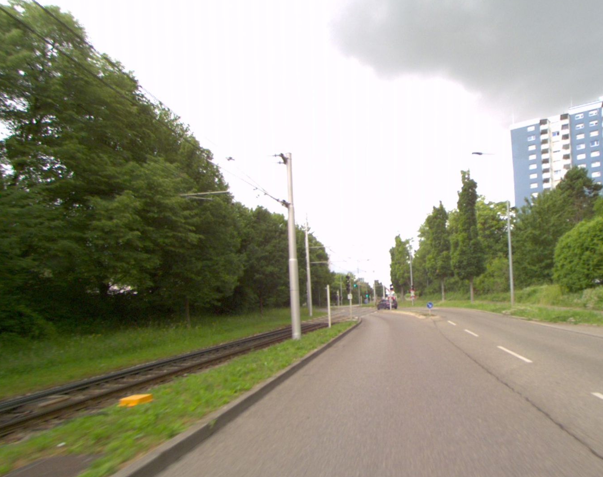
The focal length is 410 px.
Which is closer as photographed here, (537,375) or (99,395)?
(537,375)

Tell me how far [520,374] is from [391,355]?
4296mm

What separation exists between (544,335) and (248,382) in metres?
11.0

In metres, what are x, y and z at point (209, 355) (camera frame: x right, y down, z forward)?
(-3.23, 4.37, 15.67)

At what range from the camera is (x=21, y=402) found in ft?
31.9

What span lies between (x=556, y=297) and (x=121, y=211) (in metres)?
27.8

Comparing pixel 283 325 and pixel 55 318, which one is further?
pixel 283 325

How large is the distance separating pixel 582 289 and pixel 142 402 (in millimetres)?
28063

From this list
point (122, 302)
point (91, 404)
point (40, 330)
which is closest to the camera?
point (91, 404)

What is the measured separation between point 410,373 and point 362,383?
1.16 metres

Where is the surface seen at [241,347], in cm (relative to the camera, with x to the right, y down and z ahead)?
(-245, 474, 1804)

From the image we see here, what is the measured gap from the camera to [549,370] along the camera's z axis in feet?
23.6

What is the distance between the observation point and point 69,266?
2482 cm

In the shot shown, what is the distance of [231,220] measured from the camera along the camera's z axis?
2963 cm

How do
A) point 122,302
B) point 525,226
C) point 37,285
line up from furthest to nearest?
point 525,226 → point 122,302 → point 37,285

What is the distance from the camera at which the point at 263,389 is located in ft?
24.3

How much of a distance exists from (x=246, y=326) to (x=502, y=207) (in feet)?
119

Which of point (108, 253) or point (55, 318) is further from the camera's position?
point (55, 318)

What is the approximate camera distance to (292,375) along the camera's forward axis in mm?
8968

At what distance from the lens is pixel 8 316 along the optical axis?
20.6 metres

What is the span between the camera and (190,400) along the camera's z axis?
6.80m

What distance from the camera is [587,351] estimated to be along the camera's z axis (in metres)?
8.98

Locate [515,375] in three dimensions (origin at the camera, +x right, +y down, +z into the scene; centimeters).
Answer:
(424, 266, 717)
